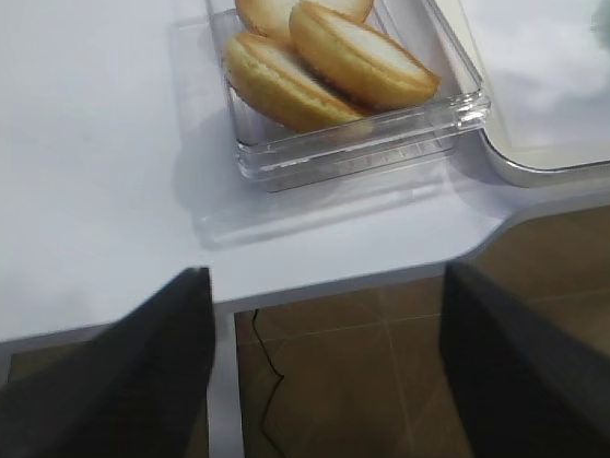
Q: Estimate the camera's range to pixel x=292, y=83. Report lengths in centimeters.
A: 27.7
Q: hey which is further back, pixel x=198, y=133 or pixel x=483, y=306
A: pixel x=198, y=133
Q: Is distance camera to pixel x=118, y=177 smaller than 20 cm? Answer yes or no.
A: No
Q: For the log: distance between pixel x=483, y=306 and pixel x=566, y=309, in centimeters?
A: 110.7
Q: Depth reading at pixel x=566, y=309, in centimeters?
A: 107.6
